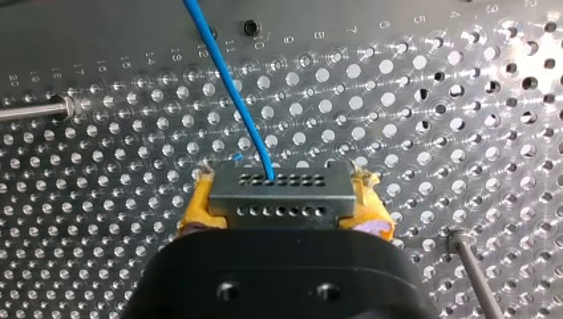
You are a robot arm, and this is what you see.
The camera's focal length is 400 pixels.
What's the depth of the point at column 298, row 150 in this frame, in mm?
approximately 277 millimetres

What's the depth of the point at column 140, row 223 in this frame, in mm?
approximately 321 millimetres

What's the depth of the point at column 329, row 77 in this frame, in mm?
approximately 261 millimetres

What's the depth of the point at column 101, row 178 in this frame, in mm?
approximately 319 millimetres

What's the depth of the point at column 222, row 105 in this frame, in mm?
approximately 282 millimetres

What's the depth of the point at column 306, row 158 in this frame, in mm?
approximately 278 millimetres

